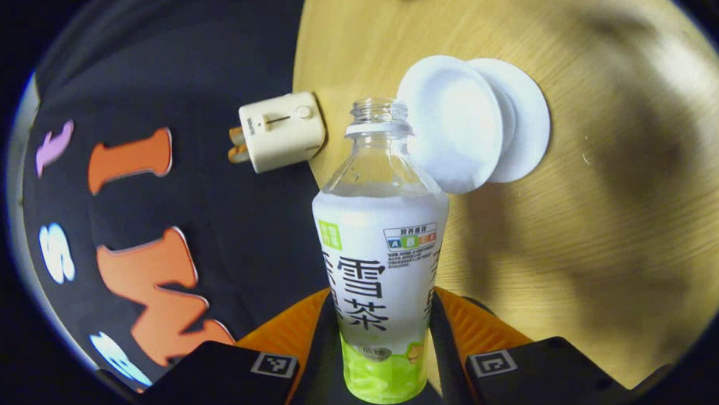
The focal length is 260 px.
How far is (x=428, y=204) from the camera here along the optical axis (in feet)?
0.270

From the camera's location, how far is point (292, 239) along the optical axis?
13.78 inches

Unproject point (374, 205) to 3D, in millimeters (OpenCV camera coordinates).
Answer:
(5, 1, 80)

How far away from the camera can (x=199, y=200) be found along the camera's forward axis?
1.044 ft

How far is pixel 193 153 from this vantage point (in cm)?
33.8

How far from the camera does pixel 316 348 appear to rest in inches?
3.30

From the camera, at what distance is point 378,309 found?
9.1 cm

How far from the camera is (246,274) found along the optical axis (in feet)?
1.004

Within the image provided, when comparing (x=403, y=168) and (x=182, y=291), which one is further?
(x=182, y=291)

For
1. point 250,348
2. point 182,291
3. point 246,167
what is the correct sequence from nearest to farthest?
1. point 250,348
2. point 182,291
3. point 246,167

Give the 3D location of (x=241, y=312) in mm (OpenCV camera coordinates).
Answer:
(-161, 170, 281)

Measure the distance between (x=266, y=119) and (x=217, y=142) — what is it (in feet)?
0.537

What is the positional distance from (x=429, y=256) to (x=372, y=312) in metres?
0.035

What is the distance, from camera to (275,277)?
0.319 metres

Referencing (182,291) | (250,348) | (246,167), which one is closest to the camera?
(250,348)

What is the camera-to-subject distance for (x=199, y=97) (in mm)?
376

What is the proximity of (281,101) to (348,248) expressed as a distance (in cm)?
26.1

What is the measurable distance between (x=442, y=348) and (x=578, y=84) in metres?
0.139

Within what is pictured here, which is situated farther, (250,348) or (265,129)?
(265,129)

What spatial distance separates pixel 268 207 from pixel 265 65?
1.139 ft

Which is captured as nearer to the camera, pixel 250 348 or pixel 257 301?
pixel 250 348

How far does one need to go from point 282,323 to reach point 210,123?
1.357 feet

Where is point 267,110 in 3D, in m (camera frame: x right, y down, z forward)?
(-0.110, -0.120, 0.264)
